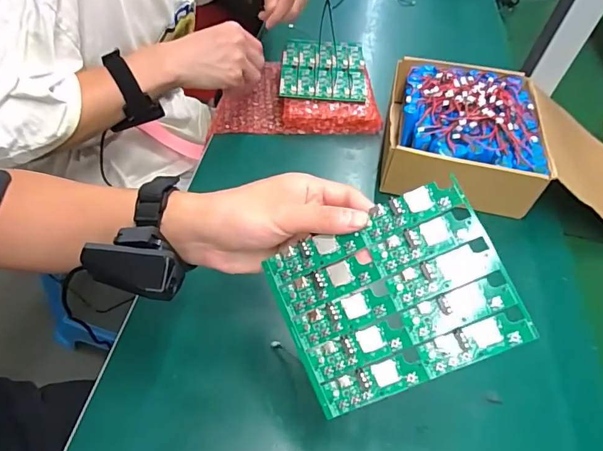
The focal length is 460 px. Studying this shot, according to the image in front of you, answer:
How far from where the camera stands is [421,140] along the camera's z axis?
537 mm

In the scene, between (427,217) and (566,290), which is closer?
(427,217)

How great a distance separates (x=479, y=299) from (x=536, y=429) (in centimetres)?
17.2

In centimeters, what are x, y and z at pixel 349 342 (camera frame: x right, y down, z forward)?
(3.3, 8.1, 32.0)

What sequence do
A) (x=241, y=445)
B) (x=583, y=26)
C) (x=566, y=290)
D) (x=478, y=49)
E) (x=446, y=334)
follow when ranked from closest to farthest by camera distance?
(x=446, y=334)
(x=241, y=445)
(x=566, y=290)
(x=583, y=26)
(x=478, y=49)

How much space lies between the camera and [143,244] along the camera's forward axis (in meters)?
0.315

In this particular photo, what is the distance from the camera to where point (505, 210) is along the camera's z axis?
555 mm

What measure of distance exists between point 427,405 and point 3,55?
0.512 meters

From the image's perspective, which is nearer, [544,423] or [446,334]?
[446,334]

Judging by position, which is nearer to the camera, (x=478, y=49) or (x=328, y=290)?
(x=328, y=290)

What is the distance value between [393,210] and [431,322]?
0.080m

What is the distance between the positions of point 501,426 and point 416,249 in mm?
194

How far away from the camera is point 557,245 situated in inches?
21.05

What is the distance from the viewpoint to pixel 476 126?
0.543 metres

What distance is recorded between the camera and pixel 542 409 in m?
0.409

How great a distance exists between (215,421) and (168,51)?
400 mm

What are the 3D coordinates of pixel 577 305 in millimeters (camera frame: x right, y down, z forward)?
(284, 82, 488)

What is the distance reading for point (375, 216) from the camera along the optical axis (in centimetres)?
32.6

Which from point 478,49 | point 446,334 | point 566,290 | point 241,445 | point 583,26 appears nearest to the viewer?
point 446,334

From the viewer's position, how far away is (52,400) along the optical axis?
1.631 ft

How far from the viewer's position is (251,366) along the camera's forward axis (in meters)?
0.410

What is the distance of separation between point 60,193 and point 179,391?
0.645 feet

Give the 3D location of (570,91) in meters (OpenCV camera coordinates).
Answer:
(0.496, -0.247, 0.882)
